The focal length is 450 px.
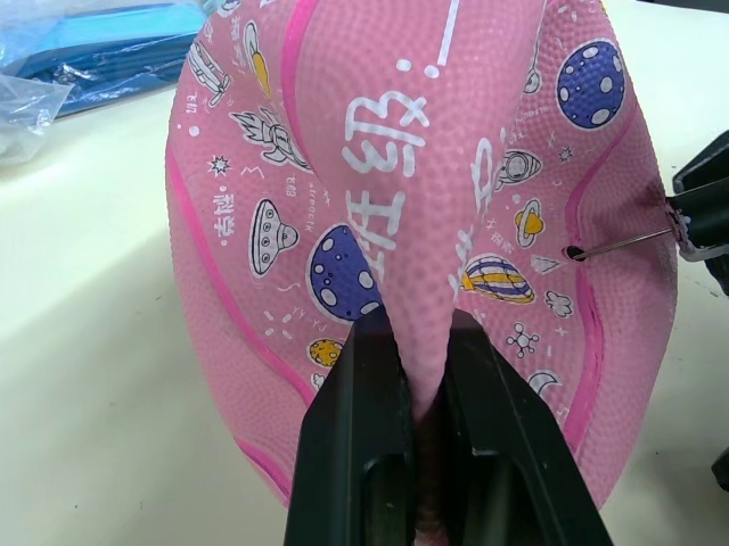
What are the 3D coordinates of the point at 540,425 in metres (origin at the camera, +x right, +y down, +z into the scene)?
(0.024, 0.021, 0.061)

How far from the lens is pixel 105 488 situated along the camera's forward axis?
172 millimetres

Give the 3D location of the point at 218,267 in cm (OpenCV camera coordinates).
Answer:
(-4.0, -0.2, 12.2)

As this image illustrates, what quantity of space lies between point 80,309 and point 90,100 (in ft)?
0.89

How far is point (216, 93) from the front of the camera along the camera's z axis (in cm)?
13.0

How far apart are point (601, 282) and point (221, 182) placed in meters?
0.11

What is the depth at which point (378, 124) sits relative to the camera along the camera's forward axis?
0.215 feet

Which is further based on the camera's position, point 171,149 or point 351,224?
point 171,149

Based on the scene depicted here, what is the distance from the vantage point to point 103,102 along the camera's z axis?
42.0cm

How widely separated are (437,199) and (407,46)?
0.080 ft

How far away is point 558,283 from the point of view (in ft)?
0.40

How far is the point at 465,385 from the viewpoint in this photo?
2.51 inches

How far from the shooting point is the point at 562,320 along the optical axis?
0.12 m

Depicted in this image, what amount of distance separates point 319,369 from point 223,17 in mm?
95

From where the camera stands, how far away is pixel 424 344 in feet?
0.21

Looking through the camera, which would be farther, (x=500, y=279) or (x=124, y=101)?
(x=124, y=101)

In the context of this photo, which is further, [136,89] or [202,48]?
[136,89]

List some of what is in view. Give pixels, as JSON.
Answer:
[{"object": "needle", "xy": [614, 246]}]
